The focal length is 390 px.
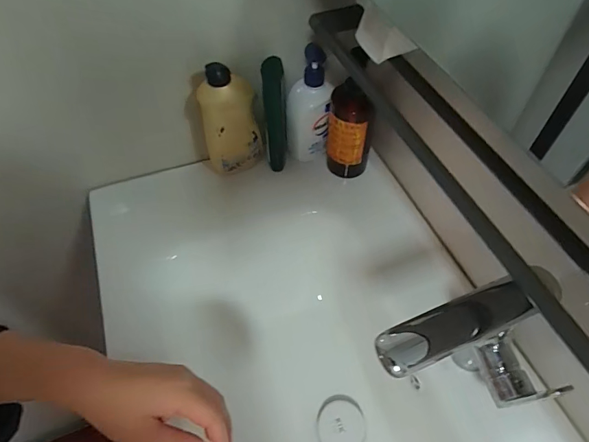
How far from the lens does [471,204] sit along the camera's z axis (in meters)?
0.312

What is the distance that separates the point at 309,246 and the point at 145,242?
27.4 centimetres

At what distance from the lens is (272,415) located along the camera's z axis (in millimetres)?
667

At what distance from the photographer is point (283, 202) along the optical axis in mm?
672

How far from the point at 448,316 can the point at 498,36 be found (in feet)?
2.674

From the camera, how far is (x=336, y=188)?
0.665m

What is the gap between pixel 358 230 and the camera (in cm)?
62.7

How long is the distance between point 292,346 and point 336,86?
0.429m

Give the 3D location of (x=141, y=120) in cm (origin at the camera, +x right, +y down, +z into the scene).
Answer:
(-23.6, -15.6, 61.4)

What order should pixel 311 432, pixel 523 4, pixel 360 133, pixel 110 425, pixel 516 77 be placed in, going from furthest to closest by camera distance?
pixel 516 77 > pixel 523 4 > pixel 311 432 > pixel 360 133 > pixel 110 425

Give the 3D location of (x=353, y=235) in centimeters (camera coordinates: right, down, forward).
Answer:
(9.6, 2.3, 62.7)

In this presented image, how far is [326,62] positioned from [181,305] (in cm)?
44.2

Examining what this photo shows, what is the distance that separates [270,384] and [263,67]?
511mm

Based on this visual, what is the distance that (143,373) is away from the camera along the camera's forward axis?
35.8 cm

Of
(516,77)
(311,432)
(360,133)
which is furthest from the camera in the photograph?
(516,77)

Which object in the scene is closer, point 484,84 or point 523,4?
point 523,4

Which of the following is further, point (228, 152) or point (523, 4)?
point (523, 4)

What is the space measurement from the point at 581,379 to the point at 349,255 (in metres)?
0.334

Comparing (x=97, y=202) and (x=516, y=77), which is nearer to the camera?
(x=97, y=202)

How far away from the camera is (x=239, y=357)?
0.675 meters

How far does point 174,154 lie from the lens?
0.672 meters

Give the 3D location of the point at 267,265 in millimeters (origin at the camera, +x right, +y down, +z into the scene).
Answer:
(-44, 74, 648)

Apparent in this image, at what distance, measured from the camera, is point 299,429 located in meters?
0.655
